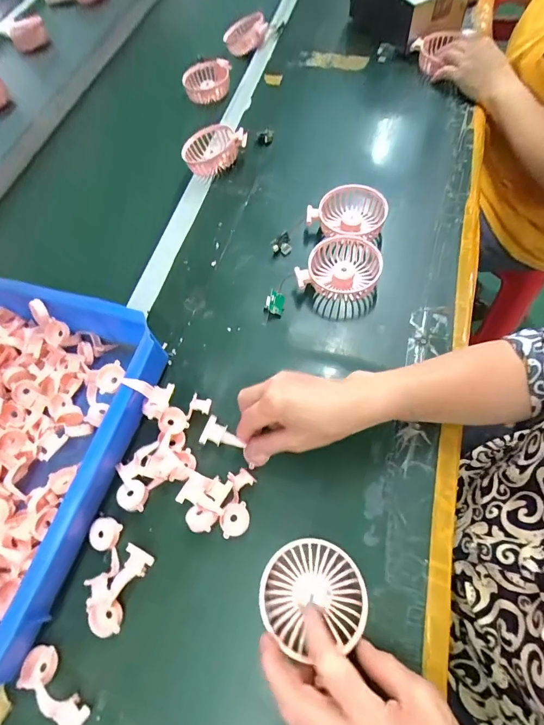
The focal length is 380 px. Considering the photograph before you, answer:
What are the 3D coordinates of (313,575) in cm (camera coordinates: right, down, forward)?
(3.8, 19.8, 35.4)

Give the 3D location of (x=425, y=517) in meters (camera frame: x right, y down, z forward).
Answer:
(0.150, 0.151, 0.374)

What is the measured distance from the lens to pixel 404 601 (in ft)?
1.13

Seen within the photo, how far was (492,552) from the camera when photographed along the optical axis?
12.76 inches

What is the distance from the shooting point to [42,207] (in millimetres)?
603

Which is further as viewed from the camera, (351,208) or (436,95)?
(436,95)

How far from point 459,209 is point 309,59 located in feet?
1.44

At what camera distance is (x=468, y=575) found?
0.35 metres

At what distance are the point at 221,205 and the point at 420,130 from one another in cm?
50.4

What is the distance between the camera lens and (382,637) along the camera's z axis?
0.34 m

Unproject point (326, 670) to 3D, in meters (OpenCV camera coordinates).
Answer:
(0.038, 0.219, 0.271)

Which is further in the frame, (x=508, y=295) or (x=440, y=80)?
(x=508, y=295)

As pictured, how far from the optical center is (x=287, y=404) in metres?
0.34

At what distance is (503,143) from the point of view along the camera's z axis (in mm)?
662

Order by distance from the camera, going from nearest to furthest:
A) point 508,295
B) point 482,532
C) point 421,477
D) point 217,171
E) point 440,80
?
point 482,532, point 421,477, point 217,171, point 440,80, point 508,295

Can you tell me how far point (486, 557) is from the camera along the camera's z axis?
12.90 inches

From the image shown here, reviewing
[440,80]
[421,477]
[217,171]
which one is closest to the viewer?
[421,477]

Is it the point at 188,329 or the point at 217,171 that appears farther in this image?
the point at 217,171

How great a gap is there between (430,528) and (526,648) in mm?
113

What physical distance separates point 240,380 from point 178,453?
0.401ft

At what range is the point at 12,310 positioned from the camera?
1.623 ft

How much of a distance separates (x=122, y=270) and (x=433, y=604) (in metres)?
0.64

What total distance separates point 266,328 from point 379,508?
0.799 feet
